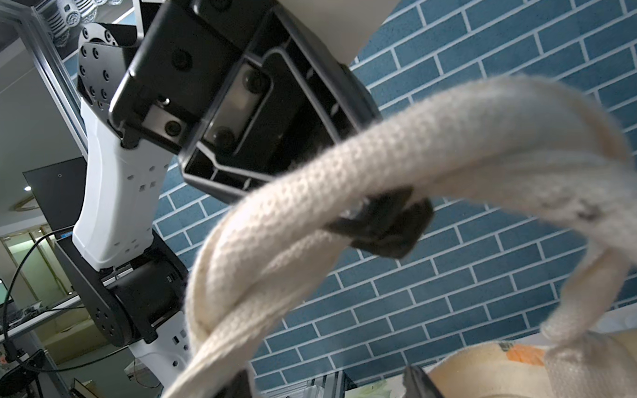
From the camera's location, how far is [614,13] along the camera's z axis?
0.501m

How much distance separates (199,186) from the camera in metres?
0.102

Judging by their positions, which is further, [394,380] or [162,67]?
[394,380]

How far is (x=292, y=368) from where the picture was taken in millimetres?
713

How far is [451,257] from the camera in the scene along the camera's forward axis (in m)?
0.607

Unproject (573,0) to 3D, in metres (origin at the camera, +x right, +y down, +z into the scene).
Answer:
(0.409, -0.298, 0.507)

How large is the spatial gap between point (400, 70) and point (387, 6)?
48.0cm

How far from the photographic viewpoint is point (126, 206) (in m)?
0.290

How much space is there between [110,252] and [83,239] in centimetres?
2.6

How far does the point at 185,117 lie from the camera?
10.9 centimetres

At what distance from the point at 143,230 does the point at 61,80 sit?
52.6 centimetres

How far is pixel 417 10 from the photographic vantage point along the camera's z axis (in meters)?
0.542

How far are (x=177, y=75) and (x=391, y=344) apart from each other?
0.678m

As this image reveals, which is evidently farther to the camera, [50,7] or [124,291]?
[50,7]

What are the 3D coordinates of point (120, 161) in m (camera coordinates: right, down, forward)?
(-0.159, -0.028, 0.256)

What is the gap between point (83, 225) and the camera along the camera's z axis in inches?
11.81

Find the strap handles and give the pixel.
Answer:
[398,164]

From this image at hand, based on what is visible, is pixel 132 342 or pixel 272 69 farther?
pixel 132 342
